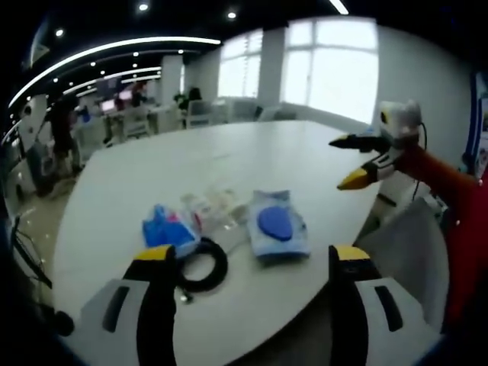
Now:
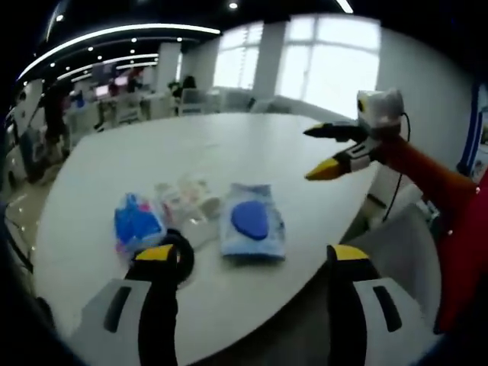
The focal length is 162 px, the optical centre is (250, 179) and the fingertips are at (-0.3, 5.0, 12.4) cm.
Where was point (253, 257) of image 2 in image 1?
[282, 256]
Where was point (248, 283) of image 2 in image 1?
[279, 280]
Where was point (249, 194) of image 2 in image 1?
[271, 200]
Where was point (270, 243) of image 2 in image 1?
[295, 243]
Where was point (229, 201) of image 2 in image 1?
[253, 207]
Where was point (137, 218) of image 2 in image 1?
[169, 228]
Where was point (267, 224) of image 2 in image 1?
[291, 226]
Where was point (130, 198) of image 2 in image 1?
[158, 210]
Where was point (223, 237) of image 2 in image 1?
[253, 240]
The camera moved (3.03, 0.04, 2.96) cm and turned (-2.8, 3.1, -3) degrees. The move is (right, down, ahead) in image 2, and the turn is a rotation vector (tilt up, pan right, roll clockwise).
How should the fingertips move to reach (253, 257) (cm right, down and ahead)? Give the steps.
In image 1: (282, 256)
Lens distortion: too large to triangulate
Depth by eye ≈ 25.9 cm
Right of the camera ≈ 0.5 cm
Down from the camera ≈ 13.6 cm
Offset = (right, down, depth) - fingertips = (0.5, 13.6, 25.9) - (-0.3, 5.0, 12.4) = (0.8, 8.6, 13.5) cm
Between the fingers? no
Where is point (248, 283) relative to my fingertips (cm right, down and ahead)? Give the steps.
In image 1: (279, 280)
Lens distortion: too large to triangulate
Depth by eye ≈ 21.6 cm
Right of the camera ≈ -0.2 cm
Down from the camera ≈ 16.2 cm
Offset = (right, down, depth) - fingertips = (-0.2, 16.2, 21.6) - (-0.3, 5.0, 12.4) = (0.1, 11.2, 9.2) cm
Between the fingers? no
